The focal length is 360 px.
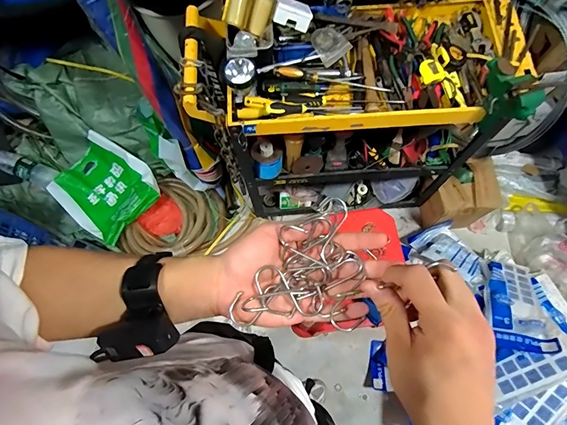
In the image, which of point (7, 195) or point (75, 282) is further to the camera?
point (7, 195)

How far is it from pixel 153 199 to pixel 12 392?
4.438 feet

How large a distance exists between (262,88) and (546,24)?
3.108ft

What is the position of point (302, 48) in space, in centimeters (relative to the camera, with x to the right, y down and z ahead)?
(5.1, -42.5, 93.6)

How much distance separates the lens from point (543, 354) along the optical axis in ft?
3.52

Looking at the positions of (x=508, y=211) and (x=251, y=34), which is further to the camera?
(x=508, y=211)

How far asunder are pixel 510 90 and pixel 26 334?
3.173 ft

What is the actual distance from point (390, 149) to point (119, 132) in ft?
3.58

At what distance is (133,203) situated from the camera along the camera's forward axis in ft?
4.85

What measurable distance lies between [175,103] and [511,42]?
3.234 ft

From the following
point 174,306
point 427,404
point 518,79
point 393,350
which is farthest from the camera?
point 518,79

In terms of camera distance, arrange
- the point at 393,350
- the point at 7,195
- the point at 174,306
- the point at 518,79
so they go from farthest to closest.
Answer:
1. the point at 7,195
2. the point at 518,79
3. the point at 174,306
4. the point at 393,350

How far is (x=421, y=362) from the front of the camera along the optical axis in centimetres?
24.6

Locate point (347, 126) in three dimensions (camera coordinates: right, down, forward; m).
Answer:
(0.160, -0.215, 0.900)

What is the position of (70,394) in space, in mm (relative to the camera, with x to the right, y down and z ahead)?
(-136, 117, 225)

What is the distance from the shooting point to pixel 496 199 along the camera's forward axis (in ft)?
4.50

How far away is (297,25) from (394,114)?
12.59 inches

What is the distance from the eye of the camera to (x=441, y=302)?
9.62 inches

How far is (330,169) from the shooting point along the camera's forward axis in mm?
1176

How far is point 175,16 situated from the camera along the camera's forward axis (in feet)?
4.27

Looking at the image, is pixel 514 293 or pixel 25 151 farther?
pixel 25 151

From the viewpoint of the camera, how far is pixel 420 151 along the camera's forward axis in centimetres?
120.9

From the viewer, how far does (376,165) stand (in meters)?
1.19
